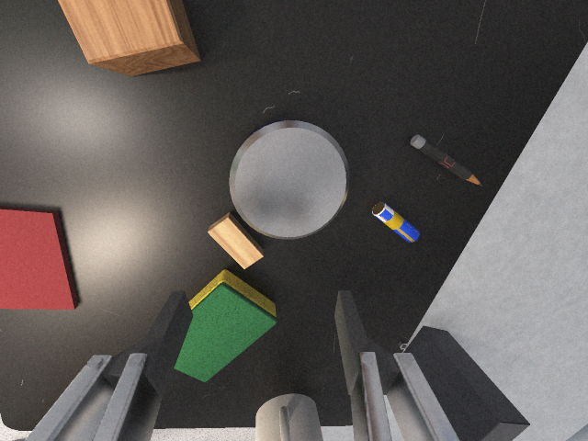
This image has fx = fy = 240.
Query: Distance between end-effector fingertips and the cube at (132, 34)? Tell me briefly.
Result: roughly 14.5 cm
Query: how far till the fingertips are even with the nut at (402, 344)
Tell me briefly.
Result: About 7.7 cm.
Query: How far do the fingertips need to slide left or right to match up with the block at (236, 241)? Tell me briefly.
Result: Something like 3.0 cm to the left.
Query: Forward distance along the approach axis, fingertips to the block at (236, 241)? Tell me briefly.
Result: About 7.6 cm, forward only.
Query: From the wrist camera, does the battery at (395, 221) show up left or right of the gripper? Answer in a sentence.
Result: The answer is right.
Query: Distance of the can at (288, 179) from the gripper fingertips? Tell me briefly.
Result: 8.1 cm from the fingertips.
